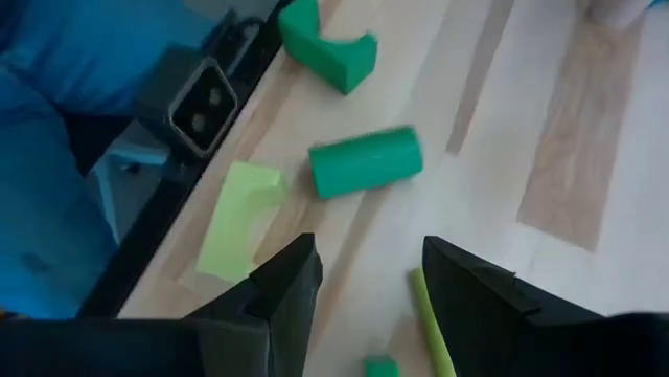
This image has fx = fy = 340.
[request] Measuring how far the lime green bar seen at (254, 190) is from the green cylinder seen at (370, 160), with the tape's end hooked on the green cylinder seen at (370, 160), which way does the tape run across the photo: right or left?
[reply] left
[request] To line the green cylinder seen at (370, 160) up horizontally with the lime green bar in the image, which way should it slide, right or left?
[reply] left
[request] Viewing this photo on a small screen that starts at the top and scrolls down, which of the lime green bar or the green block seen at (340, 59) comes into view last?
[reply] the lime green bar
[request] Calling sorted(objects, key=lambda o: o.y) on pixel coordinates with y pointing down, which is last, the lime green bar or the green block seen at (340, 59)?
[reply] the lime green bar
